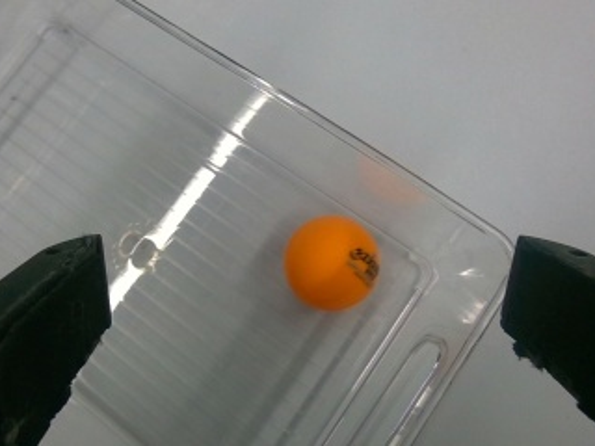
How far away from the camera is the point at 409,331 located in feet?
0.644

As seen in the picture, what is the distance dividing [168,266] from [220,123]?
0.080 m

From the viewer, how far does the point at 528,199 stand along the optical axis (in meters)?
0.206

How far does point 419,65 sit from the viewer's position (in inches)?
8.59

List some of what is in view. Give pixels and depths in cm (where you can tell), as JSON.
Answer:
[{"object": "orange ball", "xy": [335, 261], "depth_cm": 16.5}, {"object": "clear plastic tray", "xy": [64, 140]}]

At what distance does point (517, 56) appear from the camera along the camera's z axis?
218 mm

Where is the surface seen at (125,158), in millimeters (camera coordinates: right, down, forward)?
(-92, -34, 211)

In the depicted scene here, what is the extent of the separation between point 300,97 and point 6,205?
0.559 feet

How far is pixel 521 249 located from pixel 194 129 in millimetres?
171

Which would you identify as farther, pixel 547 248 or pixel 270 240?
pixel 270 240

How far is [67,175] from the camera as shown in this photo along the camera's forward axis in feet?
0.689

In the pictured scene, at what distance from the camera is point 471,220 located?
20.5cm

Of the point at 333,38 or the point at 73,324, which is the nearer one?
the point at 73,324

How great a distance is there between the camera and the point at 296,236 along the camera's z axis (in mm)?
175

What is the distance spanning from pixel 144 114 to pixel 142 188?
0.137 feet

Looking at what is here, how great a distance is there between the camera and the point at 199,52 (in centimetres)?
22.2

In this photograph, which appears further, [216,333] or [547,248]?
[216,333]

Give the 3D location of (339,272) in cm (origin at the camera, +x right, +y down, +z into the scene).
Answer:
(1.7, 2.0, 16.6)
